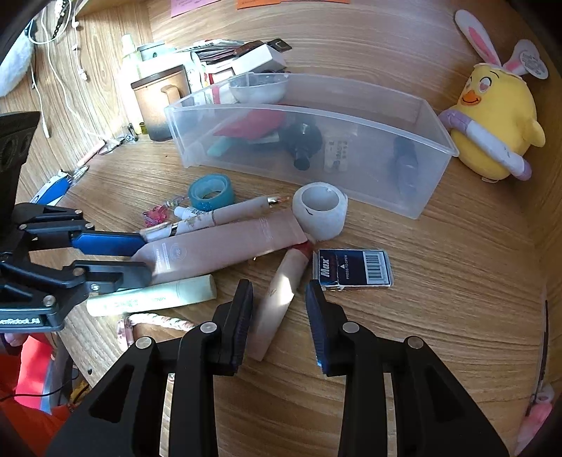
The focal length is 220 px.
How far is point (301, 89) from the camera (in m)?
0.249
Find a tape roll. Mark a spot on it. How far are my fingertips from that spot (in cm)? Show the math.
Where the fingertips would meet: pixel (278, 293), depth ≈ 12.9 cm
Tape roll: pixel (319, 204), depth ≈ 15.8 cm
Forward = object depth - fingertip depth = 15.8 - 12.9 = 2.9 cm
Right of the fingertips ≈ 3.0 cm
Down from the fingertips ≈ -5.8 cm
Total distance = √(forward² + right² + down²) = √(2.9² + 3.0² + (-5.8)²) = 7.1 cm
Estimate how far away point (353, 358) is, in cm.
6.2
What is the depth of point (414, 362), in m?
0.054
